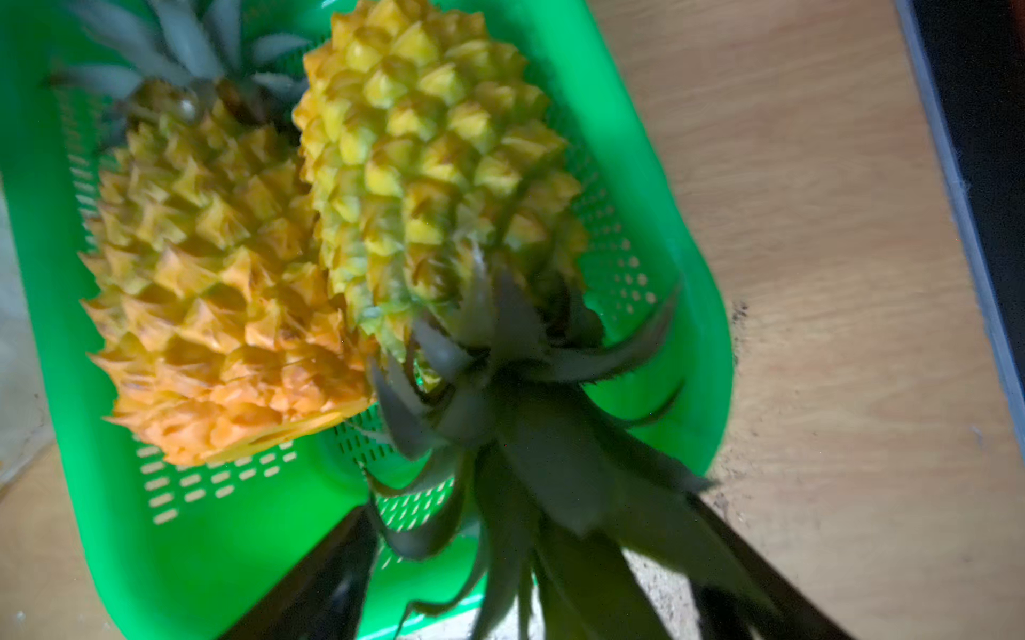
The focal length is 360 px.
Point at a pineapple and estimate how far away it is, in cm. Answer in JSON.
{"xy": [432, 152], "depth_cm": 9.9}
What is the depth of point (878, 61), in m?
0.20
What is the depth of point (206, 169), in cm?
14.3
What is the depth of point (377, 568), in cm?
13.6
